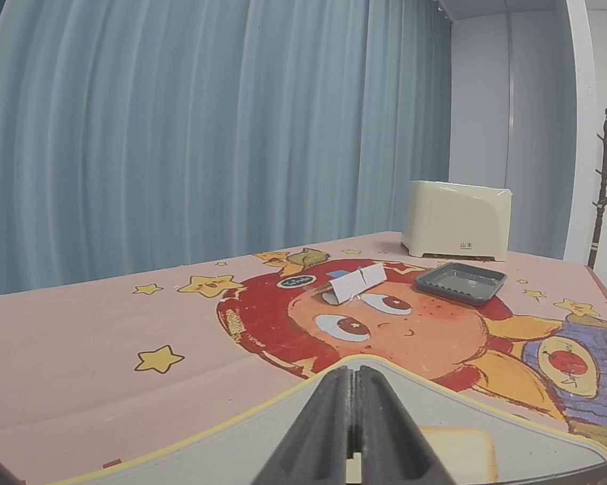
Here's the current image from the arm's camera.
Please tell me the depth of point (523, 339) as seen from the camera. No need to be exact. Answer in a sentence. Point (523, 339) appears at a camera distance of 22 cm.
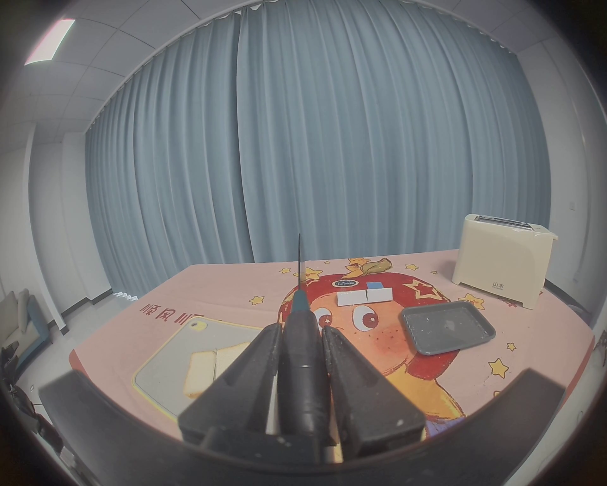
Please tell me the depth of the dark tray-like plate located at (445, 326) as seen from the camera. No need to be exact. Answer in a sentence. The dark tray-like plate located at (445, 326) appears at a camera distance of 21 cm.
